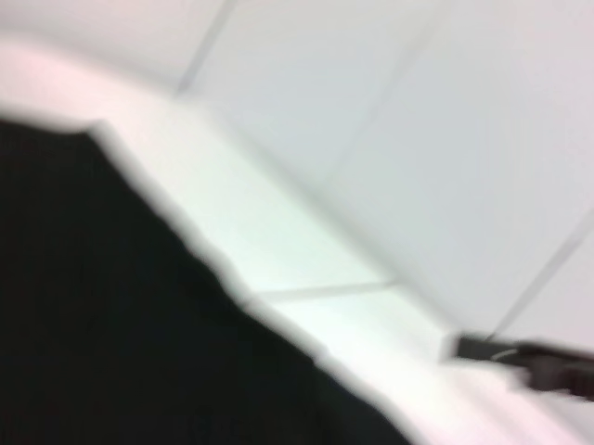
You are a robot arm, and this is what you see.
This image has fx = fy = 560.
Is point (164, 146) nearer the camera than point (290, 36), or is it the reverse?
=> point (164, 146)
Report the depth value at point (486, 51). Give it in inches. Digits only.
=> 33.3
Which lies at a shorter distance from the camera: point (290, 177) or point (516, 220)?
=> point (516, 220)
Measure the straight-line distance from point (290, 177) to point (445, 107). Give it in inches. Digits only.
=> 11.6
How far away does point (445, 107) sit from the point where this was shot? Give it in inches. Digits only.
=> 34.5
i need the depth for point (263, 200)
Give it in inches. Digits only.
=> 36.1
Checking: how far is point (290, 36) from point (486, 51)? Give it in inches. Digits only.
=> 13.7
